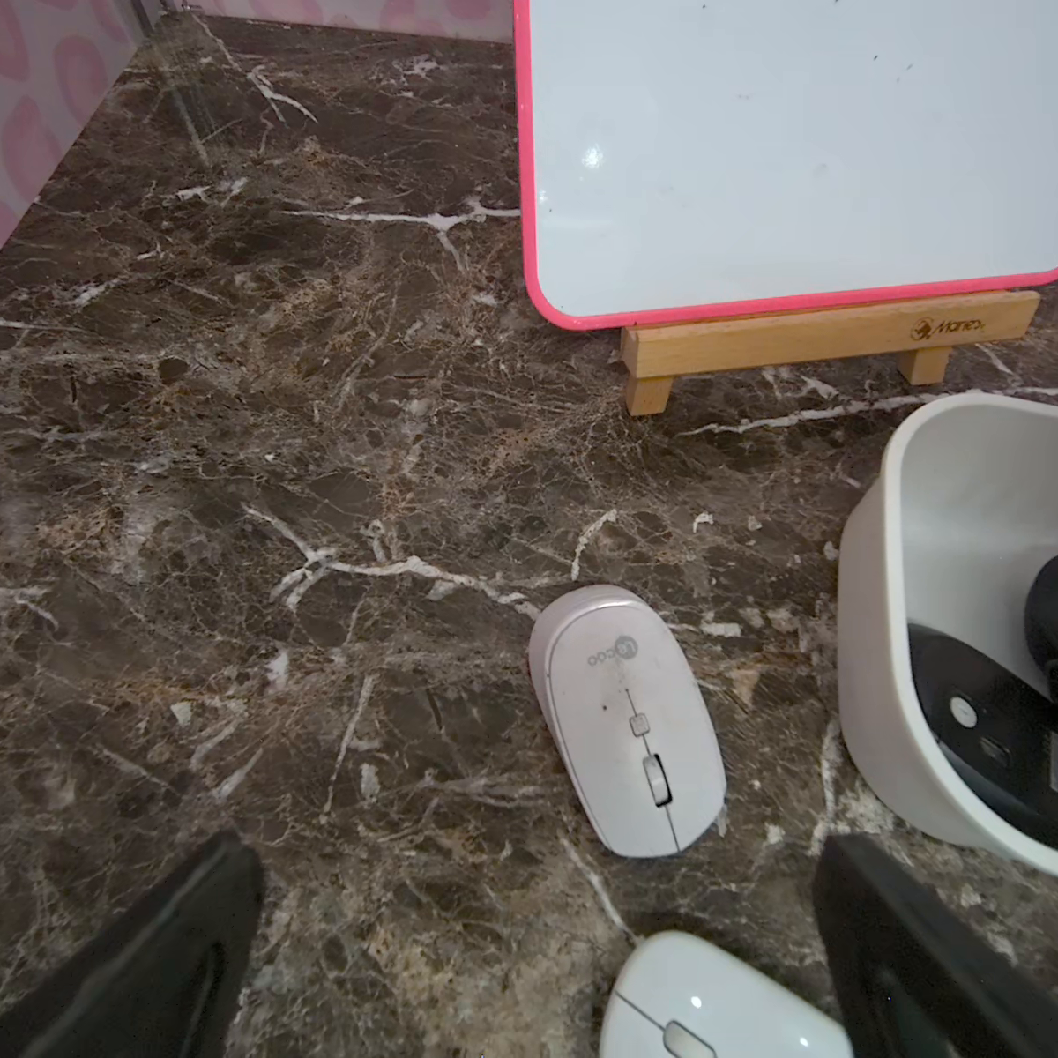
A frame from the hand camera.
<question>The white mouse near (623,707) to the wooden stand near (918,328), how far (millimetres)? Return JSON.</question>
<answer>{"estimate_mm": 208}</answer>
<question>Do you know how wide the white mouse near (623,707) is (millimetres)? Return JSON.</question>
<answer>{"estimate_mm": 56}</answer>
<question>Say which is nearer to the lens: the white mouse near (623,707) or the wooden stand. Return JSON.</question>
<answer>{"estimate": "white mouse"}</answer>
